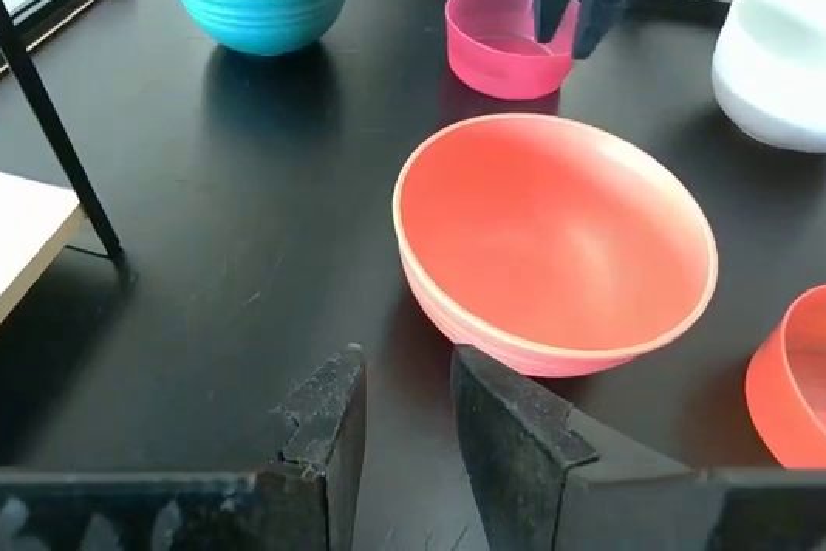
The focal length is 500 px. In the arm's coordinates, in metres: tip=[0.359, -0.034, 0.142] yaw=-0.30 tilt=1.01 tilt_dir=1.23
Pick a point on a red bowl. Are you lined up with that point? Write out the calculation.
Red bowl: at (554, 249)
Spot straight below the gripper: (367, 519)
Error right in the picture: about 0.114 m
Error up in the picture: about 0.148 m
Picture right, in the arm's axes = (cos(yaw), sin(yaw)) = (cos(-0.30), sin(-0.30)) = (0.955, -0.296)
Picture up, in the arm's axes = (-sin(yaw), cos(yaw)) = (0.296, 0.955)
Move = error right * picture right + error up * picture up = 0.114 * (0.955, -0.296) + 0.148 * (0.296, 0.955) = (0.153, 0.108) m
Goal = tip + move = (0.359, -0.034) + (0.153, 0.108) = (0.512, 0.074) m
Distance to move = sqrt(0.153^2 + 0.108^2) = 0.187 m
Lined up (within 0.02 m)? 0.187 >= 0.02, so no
